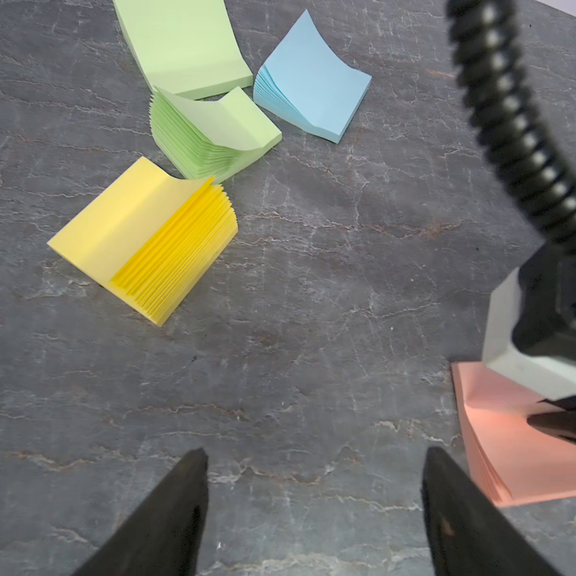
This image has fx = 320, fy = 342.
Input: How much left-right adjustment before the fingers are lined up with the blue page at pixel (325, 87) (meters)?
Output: right by 0.014 meters
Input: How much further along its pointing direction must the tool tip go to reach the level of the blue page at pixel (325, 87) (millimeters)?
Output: 244 millimeters
